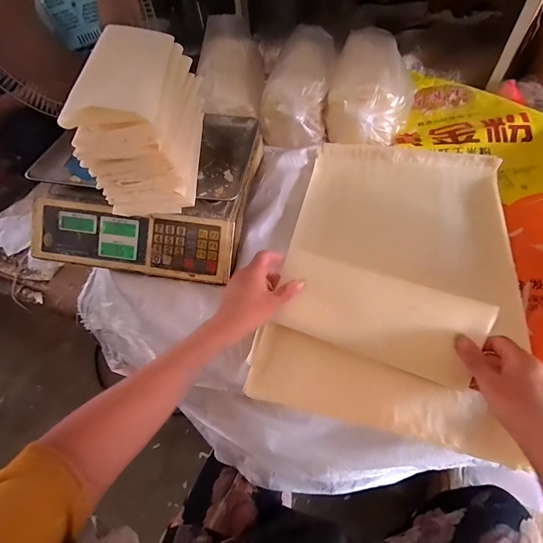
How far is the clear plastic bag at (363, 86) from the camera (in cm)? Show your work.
Opposite edges: (368, 27), (368, 143)
True size ≈ 24.8 cm
Apparent size = 143 - 27 = 116 px
Focal length ≈ 310 px
Distance from the camera = focal length · true size / apparent size = 310 · 24.8 / 116 = 66.3 cm
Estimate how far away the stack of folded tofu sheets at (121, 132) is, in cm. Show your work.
Opposite edges: (130, 26), (130, 216)
True size ≈ 28.3 cm
Apparent size = 216 - 26 = 190 px
Distance from the camera = focal length · true size / apparent size = 310 · 28.3 / 190 = 46.2 cm
